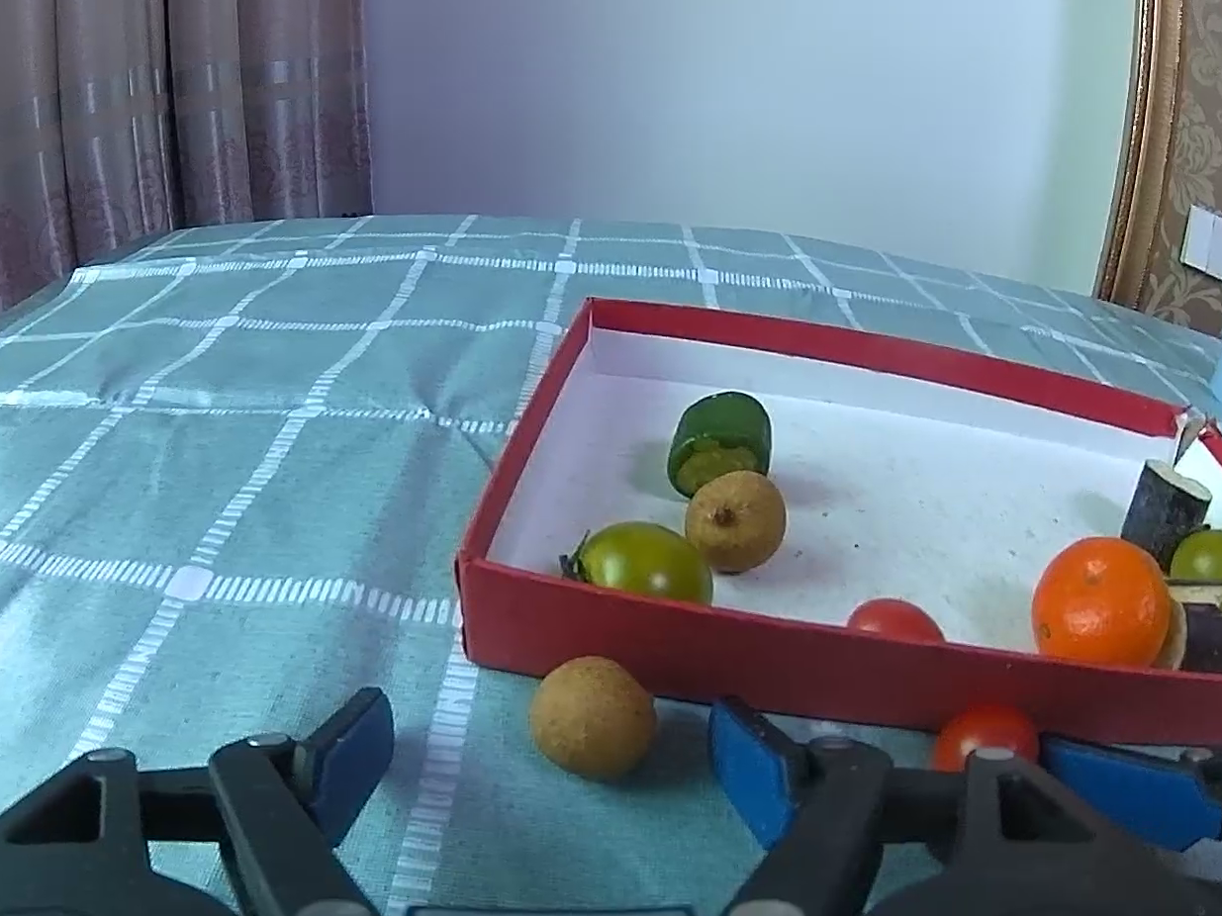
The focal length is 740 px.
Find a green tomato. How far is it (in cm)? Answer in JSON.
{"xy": [634, 557], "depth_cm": 17.1}
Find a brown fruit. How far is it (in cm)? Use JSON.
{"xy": [733, 525], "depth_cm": 19.7}
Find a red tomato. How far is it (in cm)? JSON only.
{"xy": [987, 726], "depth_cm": 14.1}
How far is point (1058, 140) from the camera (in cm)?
77.9
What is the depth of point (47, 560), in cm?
20.6
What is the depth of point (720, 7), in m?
0.87
